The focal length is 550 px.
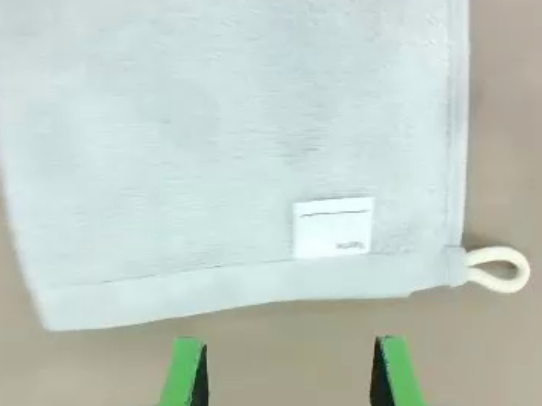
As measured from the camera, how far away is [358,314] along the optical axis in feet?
0.779

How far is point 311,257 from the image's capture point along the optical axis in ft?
0.742

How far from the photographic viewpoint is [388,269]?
0.230 metres

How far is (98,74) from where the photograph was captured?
19.8 cm

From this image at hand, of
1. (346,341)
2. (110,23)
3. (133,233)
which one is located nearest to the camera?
(110,23)

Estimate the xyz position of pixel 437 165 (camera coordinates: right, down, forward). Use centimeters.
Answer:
(6.7, -1.6, 21.5)

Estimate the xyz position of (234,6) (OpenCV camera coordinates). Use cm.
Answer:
(-1.3, -7.2, 19.2)

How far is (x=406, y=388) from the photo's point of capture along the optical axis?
0.393 feet

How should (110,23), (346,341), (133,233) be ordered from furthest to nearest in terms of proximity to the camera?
(346,341)
(133,233)
(110,23)

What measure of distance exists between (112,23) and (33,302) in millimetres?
127

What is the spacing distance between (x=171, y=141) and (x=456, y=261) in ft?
0.431

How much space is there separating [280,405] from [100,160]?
0.142m

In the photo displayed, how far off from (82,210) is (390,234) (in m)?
0.127

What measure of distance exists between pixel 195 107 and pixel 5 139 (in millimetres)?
80

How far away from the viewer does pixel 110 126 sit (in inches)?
8.05

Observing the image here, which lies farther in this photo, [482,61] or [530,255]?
[530,255]

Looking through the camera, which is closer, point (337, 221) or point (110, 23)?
point (110, 23)

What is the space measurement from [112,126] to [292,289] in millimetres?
100

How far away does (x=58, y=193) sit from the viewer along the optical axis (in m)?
0.212

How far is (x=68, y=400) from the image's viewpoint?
248 mm

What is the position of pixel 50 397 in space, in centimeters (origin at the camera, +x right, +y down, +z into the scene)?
(-11.1, 9.6, 24.7)

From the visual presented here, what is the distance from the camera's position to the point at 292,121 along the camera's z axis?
0.207 meters

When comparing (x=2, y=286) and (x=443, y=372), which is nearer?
(x=2, y=286)
